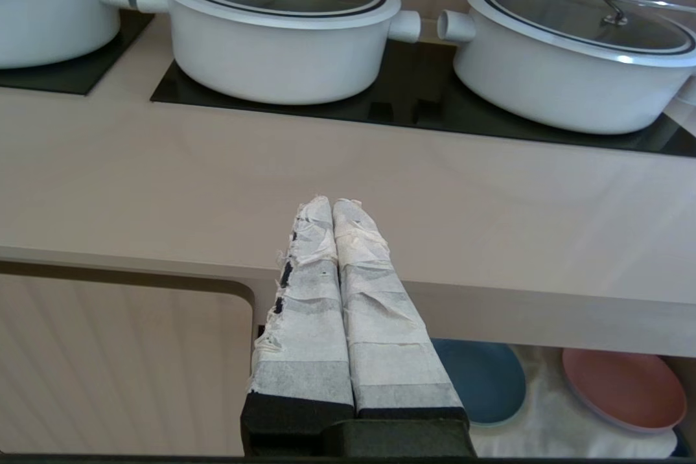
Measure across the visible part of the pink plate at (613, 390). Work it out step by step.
Actual size: about 19.5 cm
Opposite edges: (570, 387), (686, 397)
Size in the image = sqrt((686 - 570)^2 + (397 - 387)^2) = 116 px
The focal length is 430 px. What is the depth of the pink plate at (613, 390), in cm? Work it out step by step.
Distance = focal length * actual size / size in the image = 430 * 19.5 / 116 = 72.3 cm
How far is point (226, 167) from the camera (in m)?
0.464
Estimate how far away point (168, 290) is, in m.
0.378
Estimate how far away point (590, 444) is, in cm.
72.4
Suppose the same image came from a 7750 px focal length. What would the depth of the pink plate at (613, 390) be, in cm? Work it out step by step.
Distance = focal length * actual size / size in the image = 7750 * 19.5 / 116 = 1302.8 cm
